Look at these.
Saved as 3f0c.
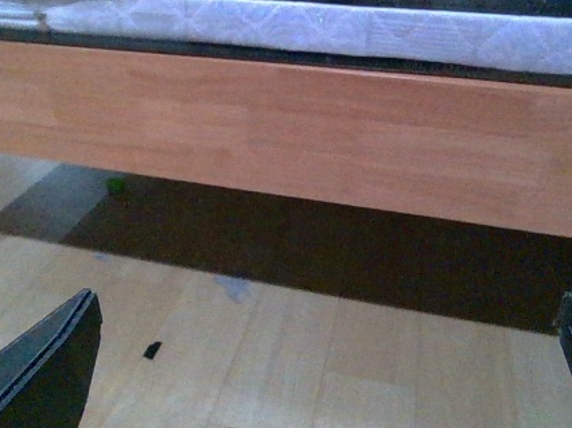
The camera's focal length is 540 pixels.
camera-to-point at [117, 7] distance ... 0.615 m
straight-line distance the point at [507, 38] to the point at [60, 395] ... 0.543 m
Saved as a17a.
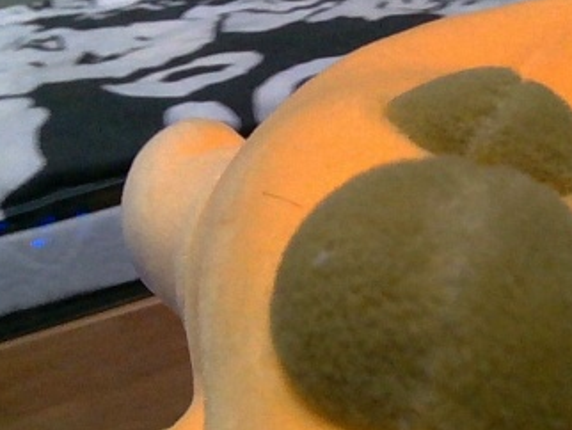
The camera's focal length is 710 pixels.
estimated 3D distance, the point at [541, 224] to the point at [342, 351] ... 0.022 m
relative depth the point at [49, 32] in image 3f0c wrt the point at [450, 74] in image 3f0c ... 0.097 m
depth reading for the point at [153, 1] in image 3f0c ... 0.601 m
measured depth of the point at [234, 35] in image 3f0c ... 0.593 m
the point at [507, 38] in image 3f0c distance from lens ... 0.520 m
